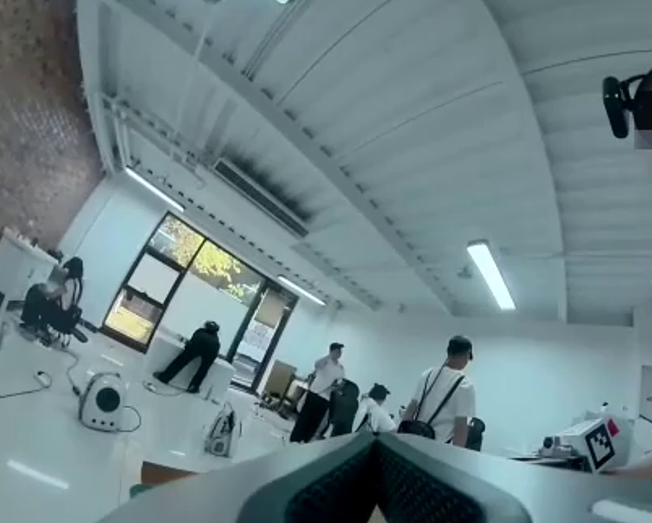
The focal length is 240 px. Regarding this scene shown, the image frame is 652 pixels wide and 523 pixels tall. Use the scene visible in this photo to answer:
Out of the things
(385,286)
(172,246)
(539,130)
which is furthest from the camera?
(172,246)

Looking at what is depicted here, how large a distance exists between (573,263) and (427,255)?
1.766 m

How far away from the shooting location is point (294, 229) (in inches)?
131.63

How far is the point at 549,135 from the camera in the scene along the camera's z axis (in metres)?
1.210

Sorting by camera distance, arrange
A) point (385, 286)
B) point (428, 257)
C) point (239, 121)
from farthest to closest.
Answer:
point (385, 286)
point (428, 257)
point (239, 121)

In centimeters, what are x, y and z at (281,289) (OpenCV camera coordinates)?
(-104.6, 64.2, 575.0)

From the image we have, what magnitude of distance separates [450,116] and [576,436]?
77.54 inches

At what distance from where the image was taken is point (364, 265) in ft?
13.446

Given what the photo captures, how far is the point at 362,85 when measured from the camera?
66.59 inches

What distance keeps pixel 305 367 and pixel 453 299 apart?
342.4 centimetres

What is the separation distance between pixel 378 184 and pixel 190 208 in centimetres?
406.0

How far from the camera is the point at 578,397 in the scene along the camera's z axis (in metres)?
1.629

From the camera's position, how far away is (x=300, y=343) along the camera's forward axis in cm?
526.9

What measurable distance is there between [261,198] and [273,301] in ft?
9.904

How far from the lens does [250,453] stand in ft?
7.118

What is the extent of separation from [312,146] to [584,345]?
3.944 meters

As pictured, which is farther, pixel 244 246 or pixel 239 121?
pixel 244 246

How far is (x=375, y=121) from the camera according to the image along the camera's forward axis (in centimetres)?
189.8

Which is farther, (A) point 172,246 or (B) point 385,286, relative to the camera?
(A) point 172,246

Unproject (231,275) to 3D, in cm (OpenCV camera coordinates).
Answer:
(-214.6, 26.6, 555.2)

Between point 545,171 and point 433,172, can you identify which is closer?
point 545,171

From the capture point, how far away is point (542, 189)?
4.448 feet

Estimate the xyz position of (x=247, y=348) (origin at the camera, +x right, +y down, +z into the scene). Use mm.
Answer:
(-1800, 1862, 5220)
